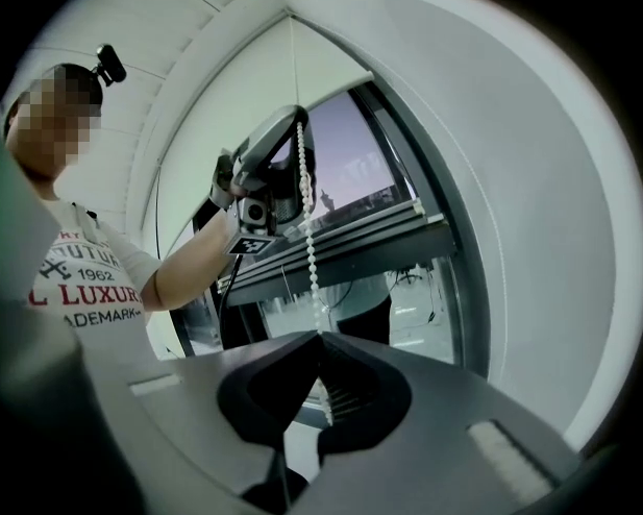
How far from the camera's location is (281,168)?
6.97 inches

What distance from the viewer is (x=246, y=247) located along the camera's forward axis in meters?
0.191

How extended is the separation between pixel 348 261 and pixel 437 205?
0.229 meters

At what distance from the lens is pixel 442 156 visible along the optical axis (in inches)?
8.84

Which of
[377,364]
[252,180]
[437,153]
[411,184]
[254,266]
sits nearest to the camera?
[377,364]

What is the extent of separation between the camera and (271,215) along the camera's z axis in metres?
0.188

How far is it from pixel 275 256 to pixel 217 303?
0.406m

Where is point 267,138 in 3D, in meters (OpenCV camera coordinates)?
(-0.052, -0.115, 0.126)

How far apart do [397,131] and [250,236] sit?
38.2 centimetres

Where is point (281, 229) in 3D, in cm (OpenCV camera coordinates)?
(-5.0, -3.5, 19.4)

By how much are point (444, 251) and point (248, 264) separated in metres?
0.589

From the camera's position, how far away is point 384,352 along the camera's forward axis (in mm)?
71

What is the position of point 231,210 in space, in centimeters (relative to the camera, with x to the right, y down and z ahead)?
(-11.0, -5.8, 17.4)

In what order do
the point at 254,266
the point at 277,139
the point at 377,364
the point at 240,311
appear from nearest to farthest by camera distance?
the point at 377,364 < the point at 277,139 < the point at 254,266 < the point at 240,311

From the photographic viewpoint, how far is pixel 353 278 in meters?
0.374

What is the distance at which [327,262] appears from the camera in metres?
0.399

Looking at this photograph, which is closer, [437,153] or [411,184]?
[437,153]

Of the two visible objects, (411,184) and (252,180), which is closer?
(252,180)

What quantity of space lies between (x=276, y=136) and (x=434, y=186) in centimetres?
30.5

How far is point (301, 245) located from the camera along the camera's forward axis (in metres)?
0.435

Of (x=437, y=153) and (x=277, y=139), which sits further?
(x=437, y=153)

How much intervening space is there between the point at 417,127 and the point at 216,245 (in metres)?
0.448

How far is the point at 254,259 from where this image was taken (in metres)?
0.533
